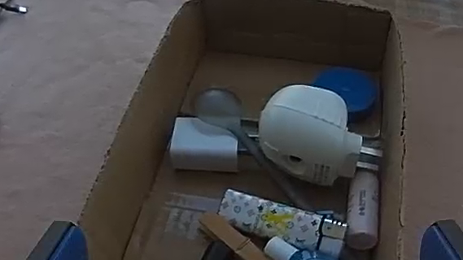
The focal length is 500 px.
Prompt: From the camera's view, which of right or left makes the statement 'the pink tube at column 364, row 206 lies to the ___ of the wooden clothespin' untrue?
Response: left

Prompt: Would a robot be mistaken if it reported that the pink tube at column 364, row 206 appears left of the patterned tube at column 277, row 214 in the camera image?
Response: yes

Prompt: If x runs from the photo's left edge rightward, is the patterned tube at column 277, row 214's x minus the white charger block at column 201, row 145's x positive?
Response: yes

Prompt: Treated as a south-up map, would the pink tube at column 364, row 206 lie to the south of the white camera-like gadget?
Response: no

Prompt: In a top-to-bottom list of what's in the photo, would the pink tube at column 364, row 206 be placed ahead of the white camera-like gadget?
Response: no

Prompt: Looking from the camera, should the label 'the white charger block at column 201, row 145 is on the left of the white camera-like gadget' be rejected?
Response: no

